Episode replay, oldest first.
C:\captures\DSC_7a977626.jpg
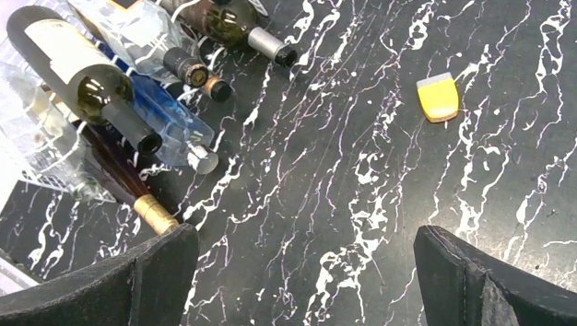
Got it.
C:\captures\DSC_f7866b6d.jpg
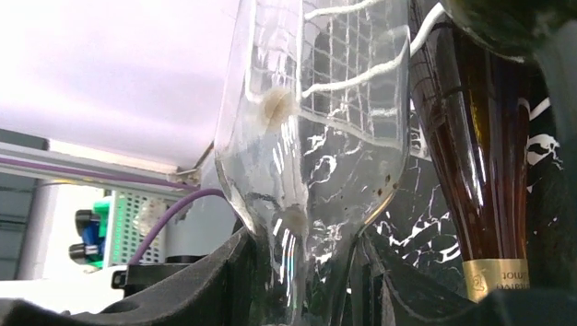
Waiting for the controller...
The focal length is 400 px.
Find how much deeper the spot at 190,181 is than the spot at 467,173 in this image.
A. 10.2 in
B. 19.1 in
B
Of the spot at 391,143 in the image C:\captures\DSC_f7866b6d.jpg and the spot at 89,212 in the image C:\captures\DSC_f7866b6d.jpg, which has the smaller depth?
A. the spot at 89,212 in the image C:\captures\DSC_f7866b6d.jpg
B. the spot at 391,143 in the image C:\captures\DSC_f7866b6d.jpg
B
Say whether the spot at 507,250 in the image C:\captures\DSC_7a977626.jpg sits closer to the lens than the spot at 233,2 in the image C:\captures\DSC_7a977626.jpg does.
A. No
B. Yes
B
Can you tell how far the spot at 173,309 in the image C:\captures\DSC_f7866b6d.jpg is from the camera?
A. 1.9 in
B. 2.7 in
B
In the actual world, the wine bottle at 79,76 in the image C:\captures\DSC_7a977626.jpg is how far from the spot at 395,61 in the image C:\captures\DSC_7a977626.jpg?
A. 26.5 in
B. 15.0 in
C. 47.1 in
B
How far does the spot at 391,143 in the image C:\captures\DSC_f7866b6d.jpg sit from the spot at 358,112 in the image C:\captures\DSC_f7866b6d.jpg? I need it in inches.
0.6 in
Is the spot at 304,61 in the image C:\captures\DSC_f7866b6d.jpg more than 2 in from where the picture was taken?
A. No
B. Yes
B
